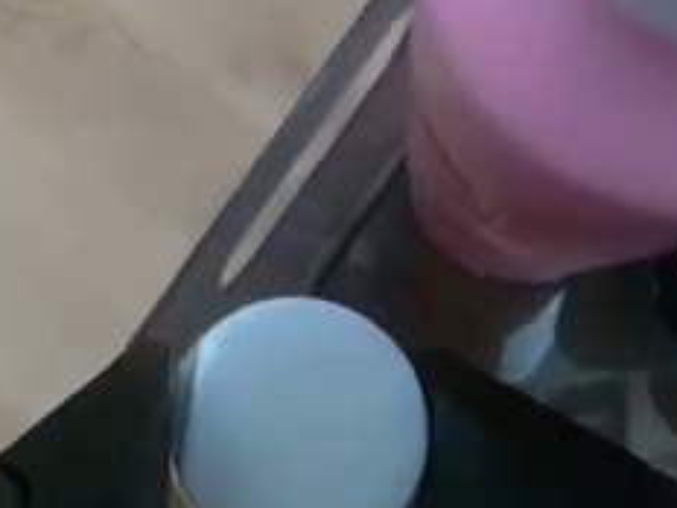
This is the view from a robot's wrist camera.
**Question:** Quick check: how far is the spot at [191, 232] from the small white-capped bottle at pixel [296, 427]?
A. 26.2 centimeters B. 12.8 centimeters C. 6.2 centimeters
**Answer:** B.

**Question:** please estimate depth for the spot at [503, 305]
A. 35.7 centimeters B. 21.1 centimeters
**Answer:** B.

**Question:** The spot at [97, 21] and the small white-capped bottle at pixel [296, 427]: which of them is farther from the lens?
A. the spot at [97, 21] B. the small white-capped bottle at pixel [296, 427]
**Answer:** A.

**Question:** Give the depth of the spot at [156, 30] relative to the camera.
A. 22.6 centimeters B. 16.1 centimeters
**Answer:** A.

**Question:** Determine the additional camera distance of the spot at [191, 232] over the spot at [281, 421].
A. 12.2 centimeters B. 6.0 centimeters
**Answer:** A.

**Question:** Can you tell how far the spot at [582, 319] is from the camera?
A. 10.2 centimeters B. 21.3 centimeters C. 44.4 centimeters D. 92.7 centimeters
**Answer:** B.

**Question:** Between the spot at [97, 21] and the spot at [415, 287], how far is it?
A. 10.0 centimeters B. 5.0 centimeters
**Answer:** A.

